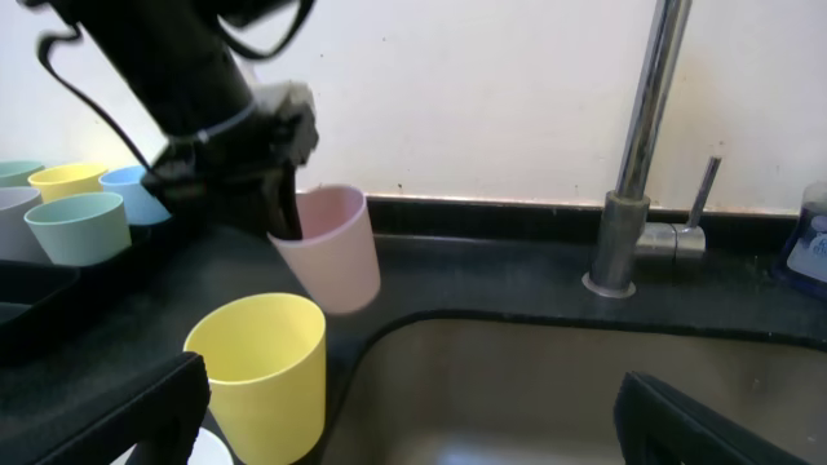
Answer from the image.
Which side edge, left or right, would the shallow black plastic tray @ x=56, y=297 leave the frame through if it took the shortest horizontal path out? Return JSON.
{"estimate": "left"}
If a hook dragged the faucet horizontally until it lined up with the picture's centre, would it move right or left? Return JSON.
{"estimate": "left"}
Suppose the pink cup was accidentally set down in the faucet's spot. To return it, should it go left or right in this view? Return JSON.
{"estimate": "left"}
